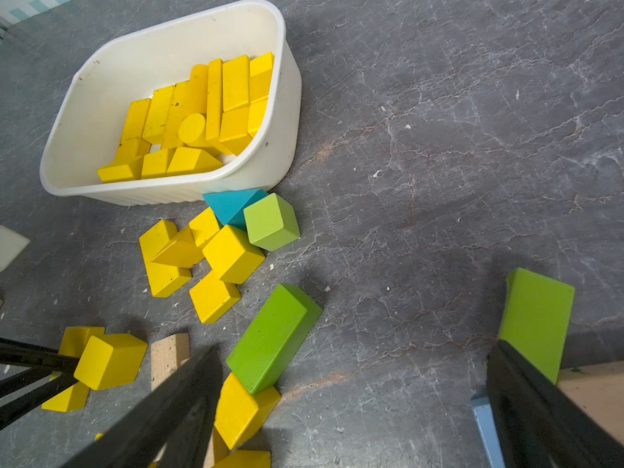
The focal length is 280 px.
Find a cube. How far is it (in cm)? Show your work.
Location: (273, 231)
Endpoints: (259, 201), (282, 246)
Apparent size = √((282 - 259)² + (246 - 201)²) = 51 px
True size ≈ 3.8 cm
Distance = focal length × true size / apparent size = 280 × 3.8 / 51 = 20.9 cm
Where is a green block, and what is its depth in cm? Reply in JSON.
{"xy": [535, 321], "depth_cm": 15.2}
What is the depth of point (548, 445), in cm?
6.7
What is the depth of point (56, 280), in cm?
30.5
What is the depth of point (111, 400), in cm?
24.2
